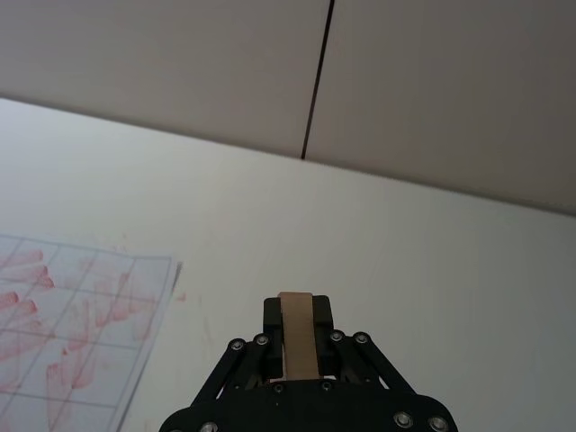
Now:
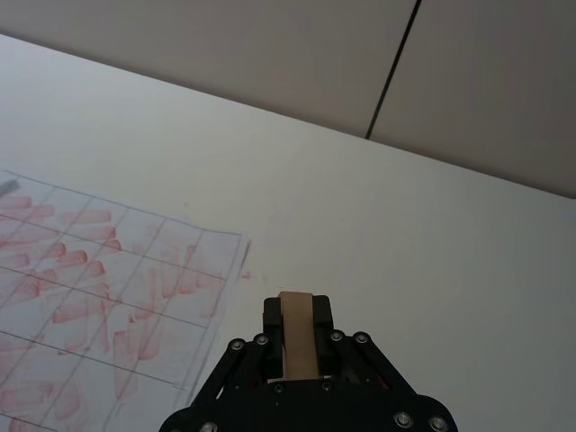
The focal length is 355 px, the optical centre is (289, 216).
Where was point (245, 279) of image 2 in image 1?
[177, 299]
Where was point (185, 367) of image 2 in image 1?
[119, 390]
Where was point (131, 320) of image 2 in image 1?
[65, 353]
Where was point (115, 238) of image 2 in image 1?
[47, 275]
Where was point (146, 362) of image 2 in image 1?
[80, 390]
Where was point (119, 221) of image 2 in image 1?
[50, 259]
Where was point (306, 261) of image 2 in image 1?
[236, 276]
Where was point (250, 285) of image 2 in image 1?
[182, 305]
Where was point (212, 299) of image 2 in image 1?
[145, 322]
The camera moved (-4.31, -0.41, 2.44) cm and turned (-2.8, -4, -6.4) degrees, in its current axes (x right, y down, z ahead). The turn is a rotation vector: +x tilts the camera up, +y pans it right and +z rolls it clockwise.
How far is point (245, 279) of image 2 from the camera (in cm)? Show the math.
Same point in image 1: (177, 299)
Lens distortion: small
With the camera's turn undone = (177, 299) rotated by (2.8, 4, 6.4) degrees = (197, 268)
Parallax in x = 197 − 245 = -48 px
Pixels from centre = 197 − 289 = -92 px
Depth = (focal length × move right − pixels from centre × move ahead) / parallax = (355 × (-4.31) − (-92) × 2.44) / (-48) = (-1530.05 − (-224.48)) / (-48) = -1305.57 / (-48) = 27.2 cm
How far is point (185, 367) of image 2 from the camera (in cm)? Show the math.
Same point in image 1: (119, 390)
Lens distortion: small
With the camera's turn undone = (119, 390) rotated by (2.8, 4, 6.4) degrees = (135, 347)
Parallax in x = 135 − 185 = -50 px
Pixels from centre = 135 − 289 = -154 px
Depth = (focal length × move right − pixels from centre × move ahead) / parallax = (355 × (-4.31) − (-154) × 2.44) / (-50) = (-1530.05 − (-375.76)) / (-50) = -1154.29 / (-50) = 23.1 cm
